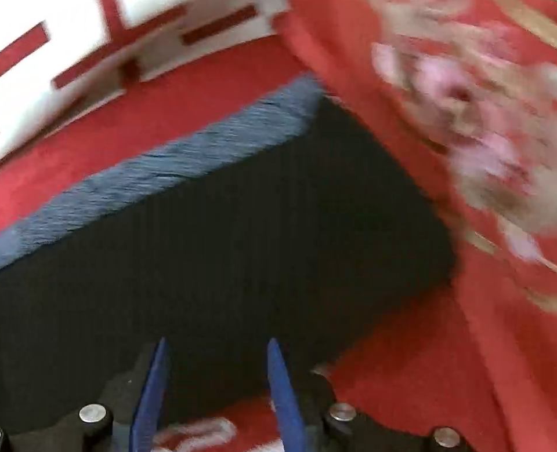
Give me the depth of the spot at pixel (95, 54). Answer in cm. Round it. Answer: 22
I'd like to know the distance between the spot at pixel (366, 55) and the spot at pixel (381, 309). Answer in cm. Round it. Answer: 13
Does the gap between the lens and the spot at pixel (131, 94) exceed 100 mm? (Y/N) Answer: Y
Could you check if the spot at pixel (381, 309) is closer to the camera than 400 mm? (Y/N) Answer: Y
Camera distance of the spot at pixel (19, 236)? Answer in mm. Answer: 191
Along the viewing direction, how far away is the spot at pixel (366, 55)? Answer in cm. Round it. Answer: 18
